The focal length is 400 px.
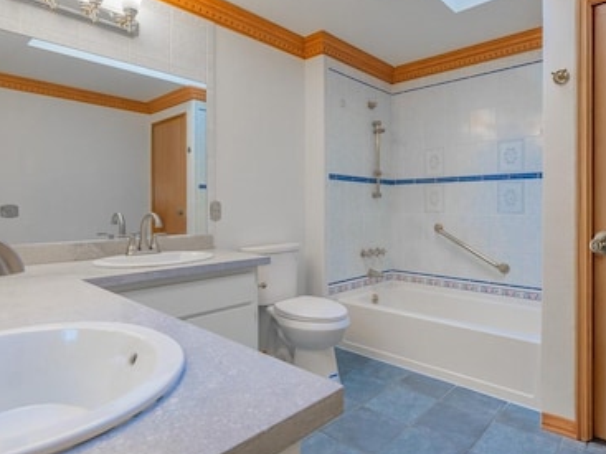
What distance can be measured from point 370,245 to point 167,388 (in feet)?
8.78

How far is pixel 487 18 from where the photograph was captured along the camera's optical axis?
227 centimetres

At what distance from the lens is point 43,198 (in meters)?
1.85

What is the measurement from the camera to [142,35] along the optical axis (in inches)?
82.0

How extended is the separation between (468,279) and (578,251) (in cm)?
130

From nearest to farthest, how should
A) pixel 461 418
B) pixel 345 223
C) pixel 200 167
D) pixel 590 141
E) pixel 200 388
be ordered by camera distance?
pixel 200 388
pixel 590 141
pixel 461 418
pixel 200 167
pixel 345 223

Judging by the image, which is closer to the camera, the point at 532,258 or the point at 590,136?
the point at 590,136

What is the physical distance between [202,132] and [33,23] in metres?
0.79

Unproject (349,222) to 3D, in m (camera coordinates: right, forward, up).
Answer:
(0.37, 2.96, 0.04)

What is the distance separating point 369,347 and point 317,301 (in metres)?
0.56

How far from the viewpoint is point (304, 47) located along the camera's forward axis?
2.76m

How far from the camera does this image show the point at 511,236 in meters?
2.55

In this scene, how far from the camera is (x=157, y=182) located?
2.20 m

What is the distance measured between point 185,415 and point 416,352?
2.07 meters

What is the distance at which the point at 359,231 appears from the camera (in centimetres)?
304

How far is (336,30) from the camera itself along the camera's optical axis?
2.59m

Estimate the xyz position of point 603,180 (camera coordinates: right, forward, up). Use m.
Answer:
(1.26, 1.48, 0.19)

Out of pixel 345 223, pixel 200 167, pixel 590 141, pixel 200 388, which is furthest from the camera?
pixel 345 223

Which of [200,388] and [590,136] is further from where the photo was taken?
[590,136]

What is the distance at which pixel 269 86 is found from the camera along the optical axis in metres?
2.60

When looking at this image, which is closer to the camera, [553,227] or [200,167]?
[553,227]

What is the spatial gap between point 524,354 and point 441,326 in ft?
1.52

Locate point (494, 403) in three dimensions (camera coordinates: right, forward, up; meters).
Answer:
(0.98, 1.89, -0.89)
